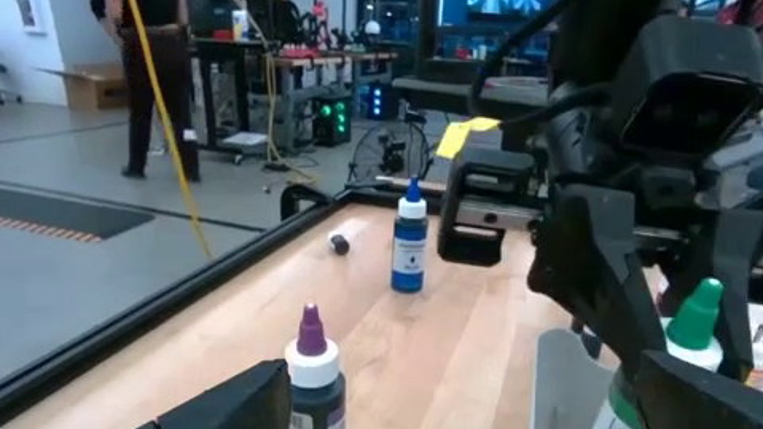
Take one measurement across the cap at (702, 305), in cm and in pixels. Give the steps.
True size ≈ 2.6 cm
Edges: (682, 347), (715, 280)
Apparent size = √((715 − 682)² + (347 − 280)²) = 75 px
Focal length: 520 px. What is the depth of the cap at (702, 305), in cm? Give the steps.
Depth = focal length × true size ÷ apparent size = 520 × 2.6 ÷ 75 = 18.0 cm
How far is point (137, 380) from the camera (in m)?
0.37
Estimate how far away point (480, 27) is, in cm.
122.4
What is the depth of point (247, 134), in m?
3.73
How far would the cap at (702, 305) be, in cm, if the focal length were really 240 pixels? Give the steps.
Depth = focal length × true size ÷ apparent size = 240 × 2.6 ÷ 75 = 8.3 cm
